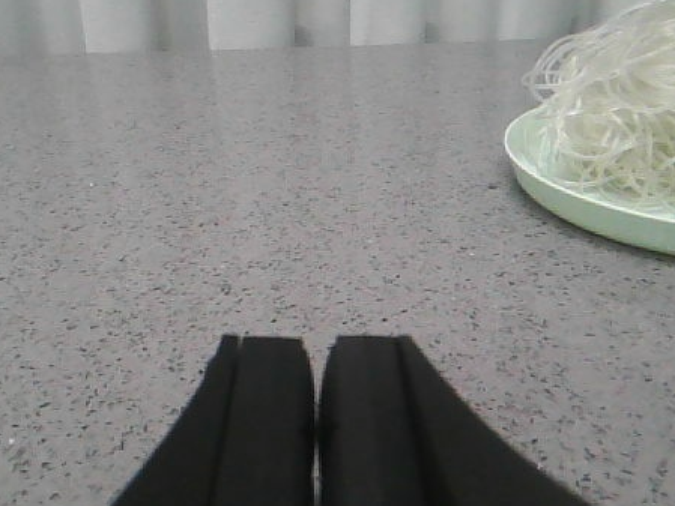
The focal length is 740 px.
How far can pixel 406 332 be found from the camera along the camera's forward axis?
0.266m

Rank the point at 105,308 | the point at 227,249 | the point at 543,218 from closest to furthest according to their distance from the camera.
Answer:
the point at 105,308, the point at 227,249, the point at 543,218

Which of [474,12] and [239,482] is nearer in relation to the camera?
[239,482]

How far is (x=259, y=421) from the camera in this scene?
0.302 ft

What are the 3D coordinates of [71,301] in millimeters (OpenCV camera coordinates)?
(-105, 19, 290)

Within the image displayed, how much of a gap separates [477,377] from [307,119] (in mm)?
282

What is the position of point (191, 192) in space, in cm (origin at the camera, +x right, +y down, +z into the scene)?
(-7.6, -3.1, 38.1)

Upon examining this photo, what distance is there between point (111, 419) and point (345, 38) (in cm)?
54.3

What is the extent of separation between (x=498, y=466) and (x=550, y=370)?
0.573 ft

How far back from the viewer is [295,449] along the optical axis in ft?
0.287

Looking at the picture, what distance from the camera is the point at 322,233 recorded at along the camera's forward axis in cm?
33.6

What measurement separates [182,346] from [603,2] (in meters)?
0.599

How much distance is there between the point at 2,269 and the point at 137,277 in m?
0.060

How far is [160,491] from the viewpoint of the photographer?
3.02 inches

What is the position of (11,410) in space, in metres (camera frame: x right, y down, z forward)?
(-0.102, 0.049, 0.233)

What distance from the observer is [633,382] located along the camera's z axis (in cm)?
24.0

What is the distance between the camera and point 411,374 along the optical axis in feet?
0.335

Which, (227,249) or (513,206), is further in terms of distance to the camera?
(513,206)

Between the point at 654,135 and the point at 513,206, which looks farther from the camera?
the point at 513,206

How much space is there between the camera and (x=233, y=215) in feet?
1.168

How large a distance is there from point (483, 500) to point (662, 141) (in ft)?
0.998

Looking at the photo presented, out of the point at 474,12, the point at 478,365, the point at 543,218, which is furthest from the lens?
the point at 474,12

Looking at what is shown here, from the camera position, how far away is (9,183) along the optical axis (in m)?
0.397
